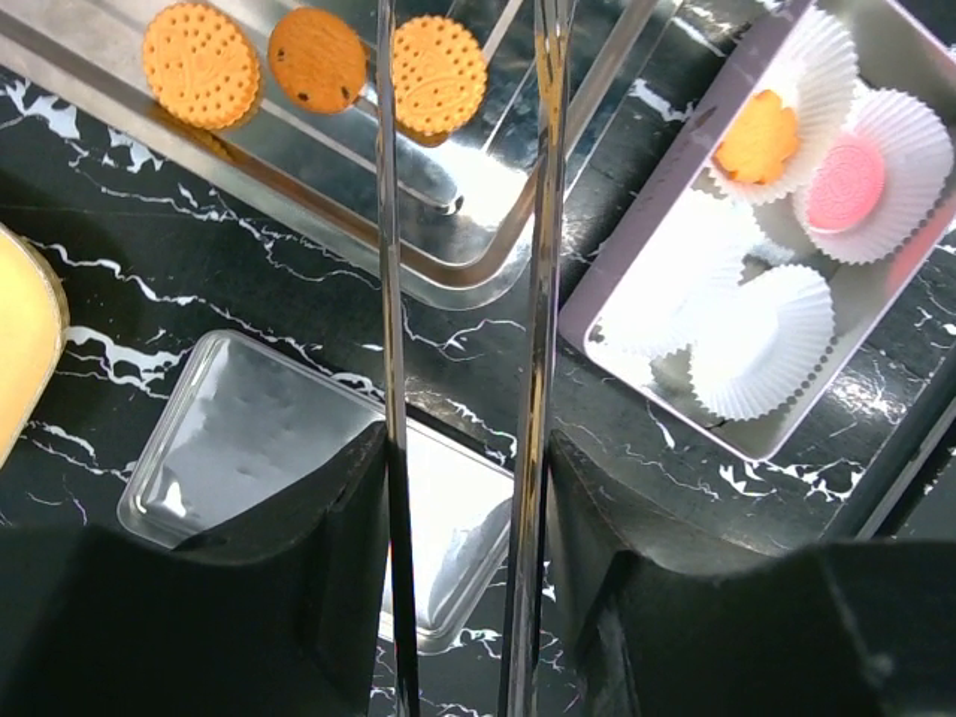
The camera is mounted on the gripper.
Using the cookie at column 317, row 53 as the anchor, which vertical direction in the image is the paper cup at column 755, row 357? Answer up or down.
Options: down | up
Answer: down
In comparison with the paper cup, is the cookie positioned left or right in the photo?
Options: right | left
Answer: left
